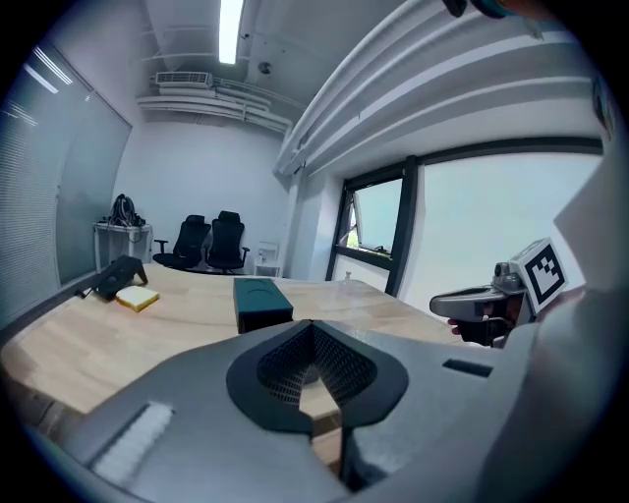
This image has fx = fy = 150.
How far would I have to move to get from the box at (260, 303) to the spot at (246, 174) in a straight line? Roughly is fine.
2.5 meters

How far is the box at (260, 303) from where the picture was taken? Roughly is fine.
0.4 meters

how far away is the spot at (415, 269) from the camera in this shot
Roughly is fine.
1.0 meters

Give the depth of the spot at (340, 190) relative to the camera. Roughly is fine.
1.8 meters

What is the distance between the camera and the spot at (303, 131)? Roughly is fine.
1.2 meters

Guess how far the spot at (246, 174) is from the lens. Roughly is fine.
2.2 meters

